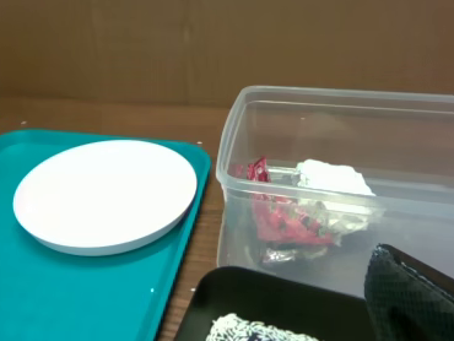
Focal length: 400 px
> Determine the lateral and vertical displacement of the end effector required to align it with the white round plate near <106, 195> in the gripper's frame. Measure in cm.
7.4 centimetres left, 17.7 centimetres down.
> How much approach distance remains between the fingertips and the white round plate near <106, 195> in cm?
About 27.5 centimetres.
